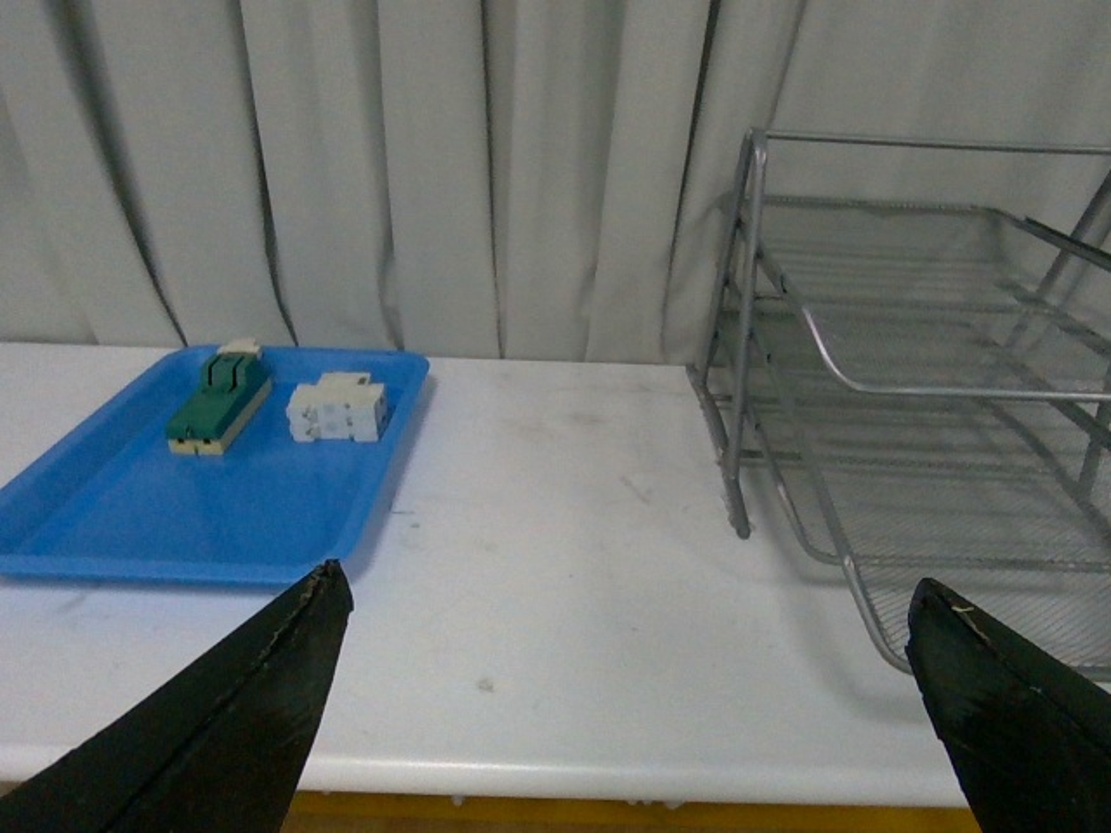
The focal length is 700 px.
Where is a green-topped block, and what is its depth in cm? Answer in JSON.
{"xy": [217, 400], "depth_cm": 61.4}
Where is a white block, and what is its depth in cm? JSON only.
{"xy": [337, 408], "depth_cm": 59.5}
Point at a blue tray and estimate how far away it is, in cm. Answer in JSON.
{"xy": [105, 521], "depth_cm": 51.0}
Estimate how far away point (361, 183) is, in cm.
63.3
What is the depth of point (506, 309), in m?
0.724
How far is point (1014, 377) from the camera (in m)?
0.600
